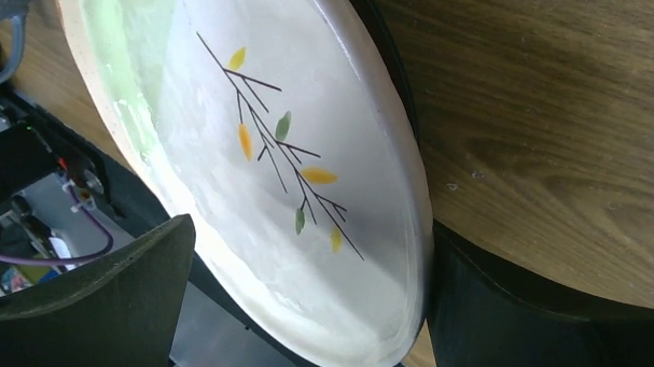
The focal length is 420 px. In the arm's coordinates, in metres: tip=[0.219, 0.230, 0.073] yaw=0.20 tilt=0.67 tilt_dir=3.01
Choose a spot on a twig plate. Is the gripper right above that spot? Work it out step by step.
Twig plate: at (283, 145)
Where the gripper would land: (310, 216)
Gap right in the image ≈ -0.011 m
Gap up in the image ≈ 0.026 m
Image right, in the arm's axes = (cos(yaw), sin(yaw)) = (cos(0.20), sin(0.20)) = (0.980, 0.199)
Image up, in the arm's axes = (-sin(yaw), cos(yaw)) = (-0.199, 0.980)
Move = gap right * image right + gap up * image up = -0.011 * (0.980, 0.199) + 0.026 * (-0.199, 0.980) = (-0.016, 0.023) m
New position = tip + move = (0.219, 0.230) + (-0.016, 0.023) = (0.203, 0.253) m
Distance to move = sqrt((-0.016)^2 + 0.023^2) = 0.028 m
Lined up (within 0.02 m)? 0.028 >= 0.02, so no
